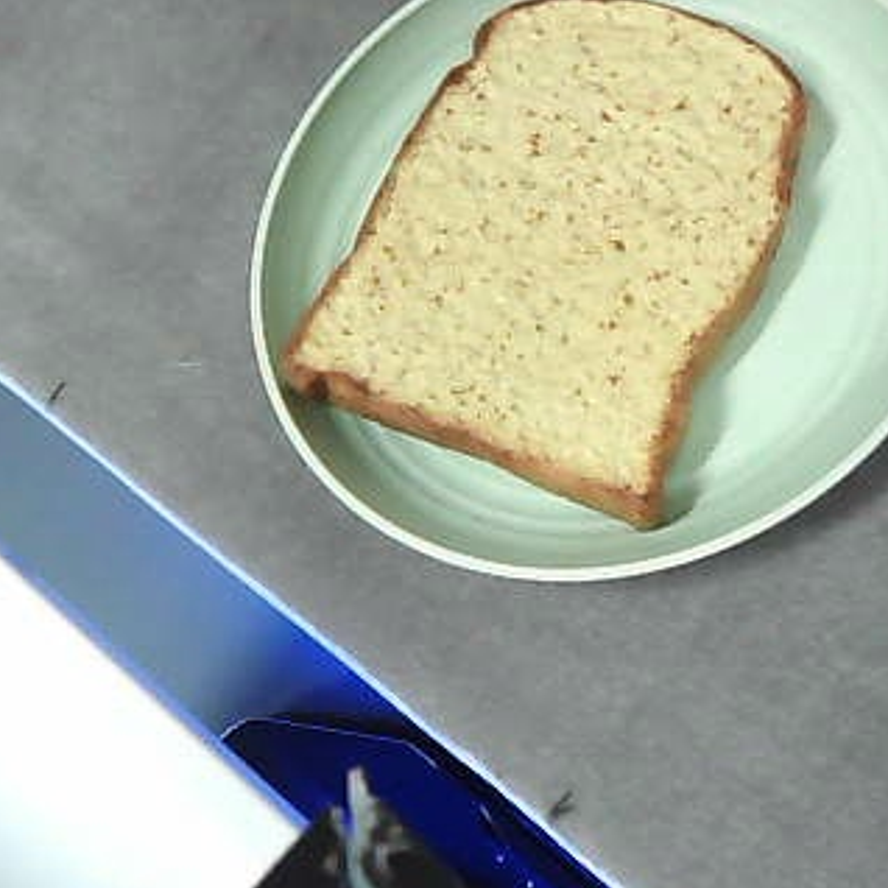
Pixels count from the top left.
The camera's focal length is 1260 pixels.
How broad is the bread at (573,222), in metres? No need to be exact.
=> Maybe 0.11 m.
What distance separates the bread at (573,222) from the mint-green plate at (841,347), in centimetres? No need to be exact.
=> Looks like 8 cm.
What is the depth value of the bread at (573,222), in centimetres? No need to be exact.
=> 35 cm.
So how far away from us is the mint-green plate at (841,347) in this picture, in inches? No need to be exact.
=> That's 13 in.
